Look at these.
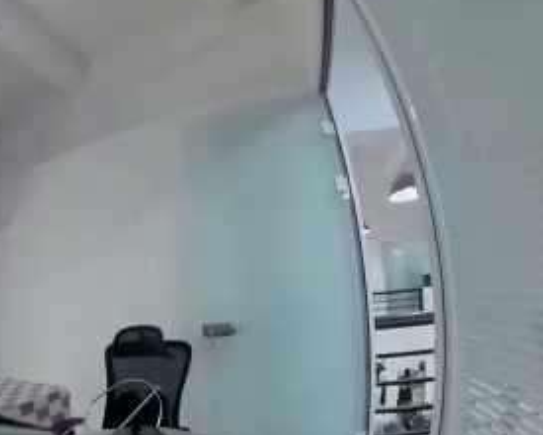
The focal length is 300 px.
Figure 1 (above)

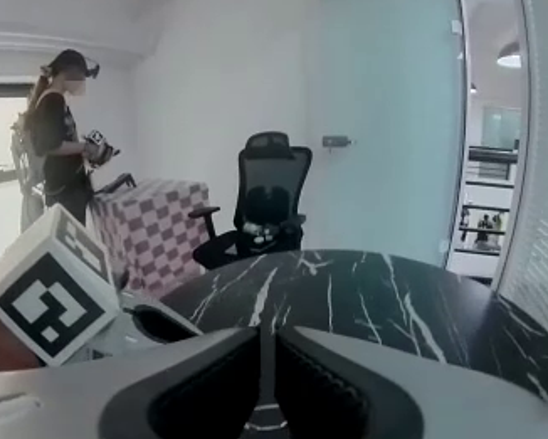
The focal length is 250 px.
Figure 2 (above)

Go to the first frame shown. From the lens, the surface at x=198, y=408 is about 1.56 m away.
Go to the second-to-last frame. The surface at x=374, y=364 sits 1.62 m from the camera.
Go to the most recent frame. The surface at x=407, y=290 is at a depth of 0.53 m.
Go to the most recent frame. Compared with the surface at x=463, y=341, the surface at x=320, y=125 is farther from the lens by 1.35 m.
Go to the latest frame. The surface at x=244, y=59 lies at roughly 1.82 m from the camera.
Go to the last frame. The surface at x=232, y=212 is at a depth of 2.29 m.
